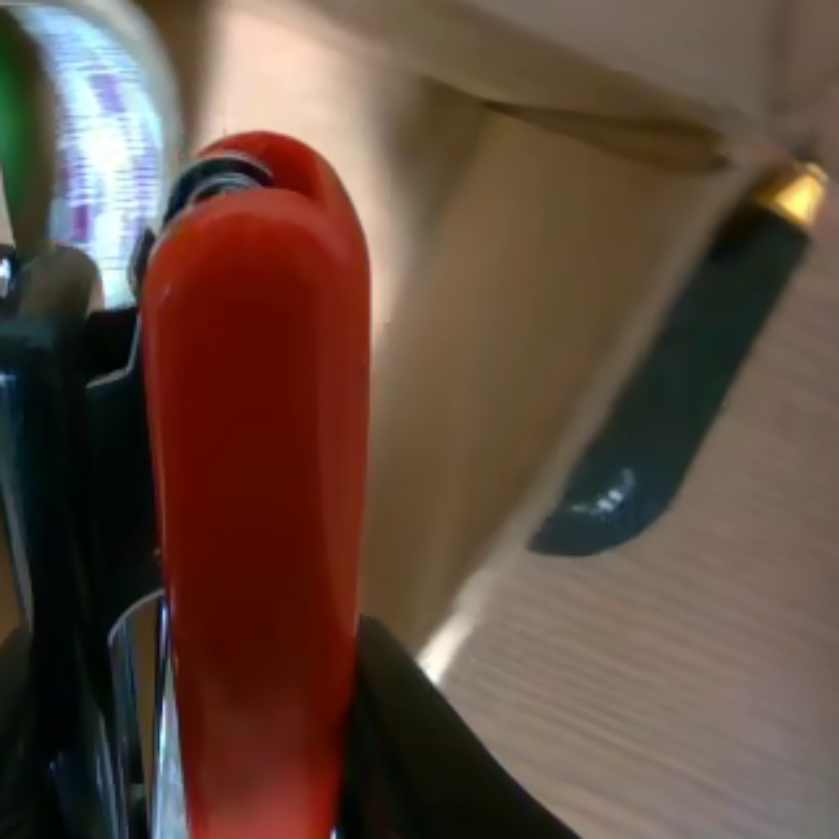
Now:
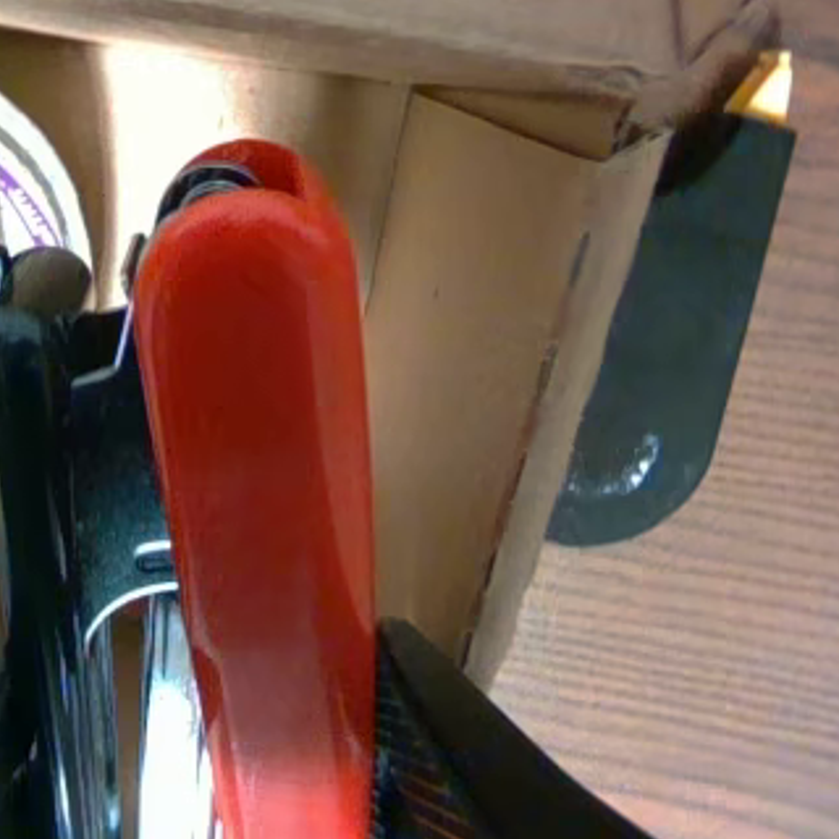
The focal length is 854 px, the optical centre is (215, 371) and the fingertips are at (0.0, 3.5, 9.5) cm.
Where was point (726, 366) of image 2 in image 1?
[701, 424]
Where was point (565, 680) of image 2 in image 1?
[493, 676]
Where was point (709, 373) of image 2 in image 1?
[686, 427]
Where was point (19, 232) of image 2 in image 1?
[119, 150]
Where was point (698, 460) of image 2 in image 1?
[659, 501]
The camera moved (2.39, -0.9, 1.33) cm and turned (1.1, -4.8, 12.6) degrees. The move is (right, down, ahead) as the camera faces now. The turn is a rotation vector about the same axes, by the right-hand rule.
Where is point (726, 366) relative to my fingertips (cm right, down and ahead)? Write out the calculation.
Match in image 1: (701, 424)
Lens distortion: small
Corrected for the turn = (701, 424) rotated by (-1.1, 4.8, -12.6) degrees = (802, 322)
Shift in x = 802 − 726 = 76 px
Pixels from centre = 802 − 215 = 587 px
Depth = (focal length × move right − pixels from centre × move ahead) ÷ shift = (854 × 2.39 − 587 × 1.33) ÷ 76 = (2041.06 − 780.71) ÷ 76 = 1260.35 ÷ 76 = 16.6 cm
Right of the camera = (x − centre x) × depth ÷ focal length = (726 − 215) × 16.6 ÷ 854 = 9.9 cm
Down from the camera = (y − centre y) × depth ÷ focal length = (366 − 371) × 16.6 ÷ 854 = -0.1 cm
From the fingertips = (right, down, depth) − fingertips = (9.9, -0.1, 16.6) − (0.0, 3.5, 9.5) = (9.9, -3.6, 7.1) cm
Between the fingers? no
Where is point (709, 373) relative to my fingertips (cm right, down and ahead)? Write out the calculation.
Match in image 1: (686, 427)
Lens distortion: small
Corrected for the turn = (686, 427) rotated by (-1.1, 4.8, -12.6) degrees = (787, 329)
Shift in x = 787 − 709 = 78 px
Pixels from centre = 787 − 215 = 572 px
Depth = (focal length × move right − pixels from centre × move ahead) ÷ shift = (854 × 2.39 − 572 × 1.33) ÷ 78 = (2041.06 − 760.76) ÷ 78 = 1280.3 ÷ 78 = 16.4 cm
Right of the camera = (x − centre x) × depth ÷ focal length = (709 − 215) × 16.4 ÷ 854 = 9.5 cm
Down from the camera = (y − centre y) × depth ÷ focal length = (373 − 371) × 16.4 ÷ 854 = 0.0 cm
From the fingertips = (right, down, depth) − fingertips = (9.5, 0.0, 16.4) − (0.0, 3.5, 9.5) = (9.5, -3.5, 6.9) cm
Between the fingers? no
